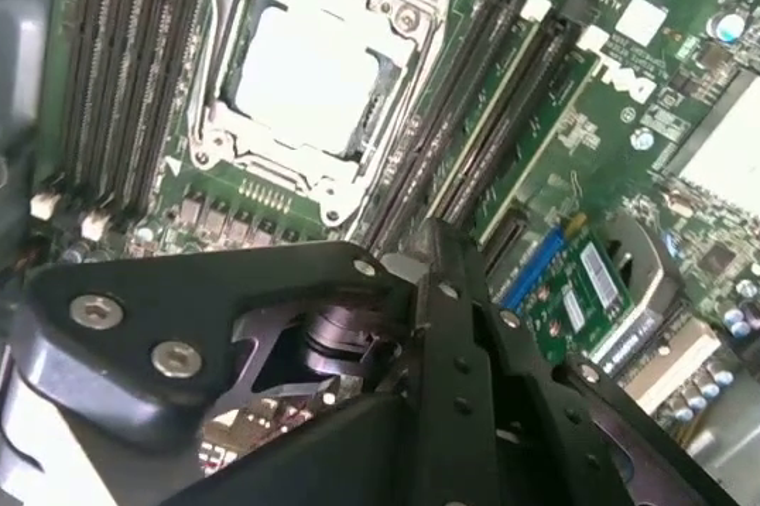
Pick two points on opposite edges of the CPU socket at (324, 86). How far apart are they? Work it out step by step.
Actual span ~ 7.9 cm
Endpoints: (199, 61), (415, 105)
Span in the image = sqrt((415 - 199)**2 + (105 - 61)**2) = 220 px
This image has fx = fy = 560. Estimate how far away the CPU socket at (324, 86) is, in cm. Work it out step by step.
Depth = focal length * actual span / span in the image = 560 * 7.9 / 220 = 20.1 cm
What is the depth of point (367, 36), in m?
0.189
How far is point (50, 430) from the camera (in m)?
0.071
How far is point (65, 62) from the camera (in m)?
0.202
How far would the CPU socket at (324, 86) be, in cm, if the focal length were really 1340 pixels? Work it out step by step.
Depth = focal length * actual span / span in the image = 1340 * 7.9 / 220 = 48.1 cm
